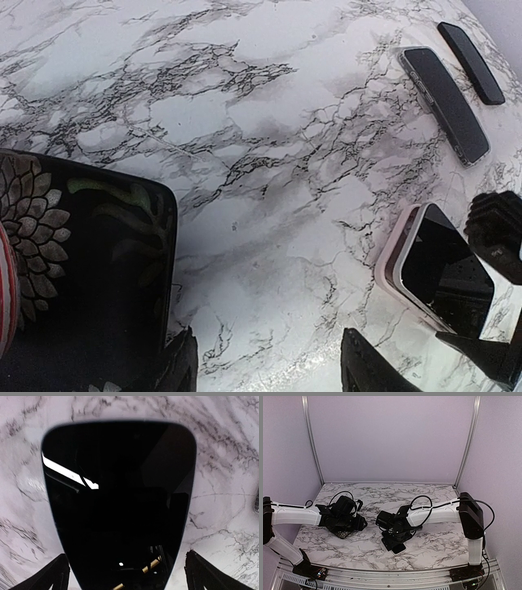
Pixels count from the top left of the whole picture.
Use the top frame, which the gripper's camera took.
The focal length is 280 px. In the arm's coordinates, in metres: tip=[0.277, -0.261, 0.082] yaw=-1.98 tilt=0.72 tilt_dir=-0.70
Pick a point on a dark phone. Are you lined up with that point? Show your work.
Dark phone: at (444, 95)
Going straight down, the gripper lands at: (240, 315)
Error right in the picture ≈ 0.222 m
Error up in the picture ≈ 0.203 m
Picture right, in the arm's axes = (cos(yaw), sin(yaw)) = (cos(-1.98), sin(-1.98)) = (-0.398, -0.917)
Picture up, in the arm's axes = (-sin(yaw), cos(yaw)) = (0.917, -0.398)
Move = error right × picture right + error up × picture up = 0.222 × (-0.398, -0.917) + 0.203 × (0.917, -0.398) = (0.098, -0.284) m
New position = tip + move = (0.277, -0.261) + (0.098, -0.284) = (0.375, -0.545) m
Length of the move = √(0.098² + (-0.284)²) = 0.300 m
Lined up (within 0.02 m)? 0.300 ≥ 0.02, so no
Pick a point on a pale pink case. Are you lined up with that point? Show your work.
Pale pink case: at (390, 263)
Going straight down, the gripper lands at: (240, 315)
Error right in the picture ≈ 0.099 m
Error up in the picture ≈ 0.029 m
Picture right, in the arm's axes = (cos(yaw), sin(yaw)) = (cos(-1.98), sin(-1.98)) = (-0.398, -0.917)
Picture up, in the arm's axes = (-sin(yaw), cos(yaw)) = (0.917, -0.398)
Move = error right × picture right + error up × picture up = 0.099 × (-0.398, -0.917) + 0.029 × (0.917, -0.398) = (-0.013, -0.102) m
New position = tip + move = (0.277, -0.261) + (-0.013, -0.102) = (0.264, -0.363) m
Length of the move = √((-0.013)² + (-0.102)²) = 0.103 m
Lined up (within 0.02 m)? 0.103 ≥ 0.02, so no
